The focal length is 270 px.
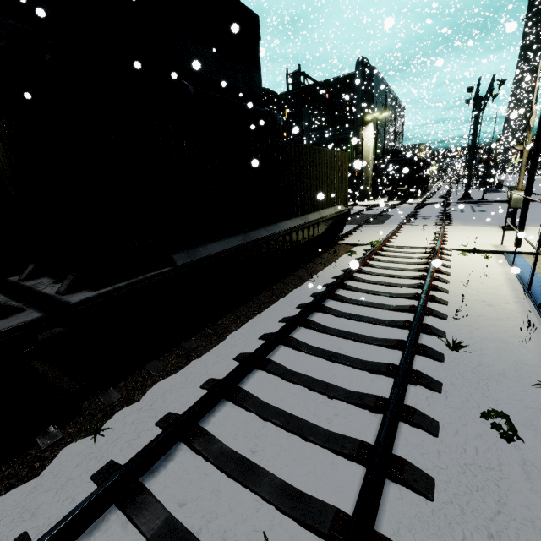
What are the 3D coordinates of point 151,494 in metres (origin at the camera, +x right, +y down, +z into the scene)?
(-1.14, 2.15, 2.59)

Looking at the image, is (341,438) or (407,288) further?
(407,288)

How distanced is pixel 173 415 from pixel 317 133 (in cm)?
3930

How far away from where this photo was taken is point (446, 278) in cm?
765

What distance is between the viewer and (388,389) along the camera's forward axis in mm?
3777

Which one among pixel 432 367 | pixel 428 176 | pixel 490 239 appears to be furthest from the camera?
pixel 428 176

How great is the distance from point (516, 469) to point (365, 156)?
1429 inches

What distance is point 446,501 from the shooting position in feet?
8.04

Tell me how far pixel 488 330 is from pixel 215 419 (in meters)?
5.26

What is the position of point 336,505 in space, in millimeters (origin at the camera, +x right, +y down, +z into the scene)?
(595, 2137, 2455)

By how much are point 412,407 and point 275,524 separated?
2.01m

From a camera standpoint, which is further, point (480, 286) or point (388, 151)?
point (388, 151)

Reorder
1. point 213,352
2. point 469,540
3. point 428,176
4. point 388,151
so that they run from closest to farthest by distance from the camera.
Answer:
point 469,540, point 213,352, point 388,151, point 428,176

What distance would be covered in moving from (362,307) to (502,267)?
5636 millimetres

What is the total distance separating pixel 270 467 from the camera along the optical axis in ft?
9.40

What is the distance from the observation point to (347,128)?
112 ft

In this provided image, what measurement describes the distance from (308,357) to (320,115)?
38347mm

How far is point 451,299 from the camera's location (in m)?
6.39

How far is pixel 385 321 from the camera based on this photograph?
5.49 m

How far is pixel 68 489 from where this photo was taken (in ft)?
9.19

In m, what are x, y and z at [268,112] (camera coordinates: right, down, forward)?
(-0.10, -7.54, 12.88)

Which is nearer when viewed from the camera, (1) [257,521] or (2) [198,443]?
(1) [257,521]

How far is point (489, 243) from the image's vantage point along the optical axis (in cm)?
1080
